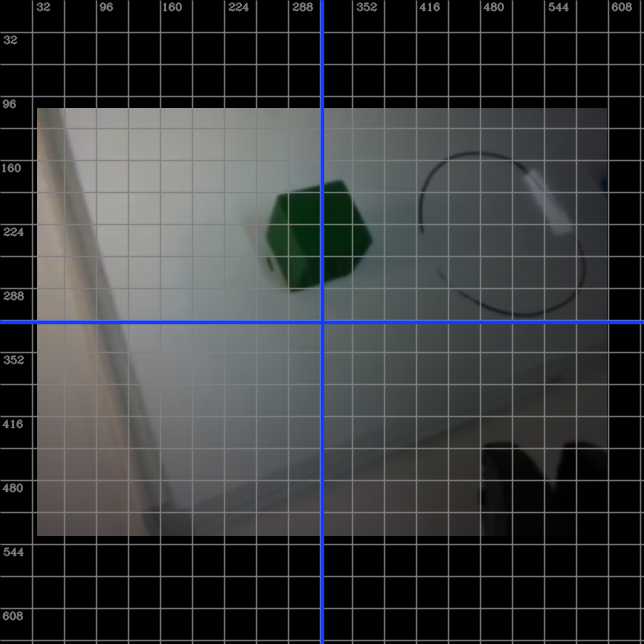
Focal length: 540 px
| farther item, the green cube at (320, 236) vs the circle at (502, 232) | circle |
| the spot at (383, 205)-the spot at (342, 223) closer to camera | spot at (342, 223) |
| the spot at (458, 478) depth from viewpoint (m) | 0.37 |
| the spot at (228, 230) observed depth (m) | 0.39 |
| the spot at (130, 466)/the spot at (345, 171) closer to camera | spot at (130, 466) |
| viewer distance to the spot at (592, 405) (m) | 0.42 |
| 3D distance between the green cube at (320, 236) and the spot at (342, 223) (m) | 0.02 |
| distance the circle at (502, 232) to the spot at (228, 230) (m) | 0.23 |
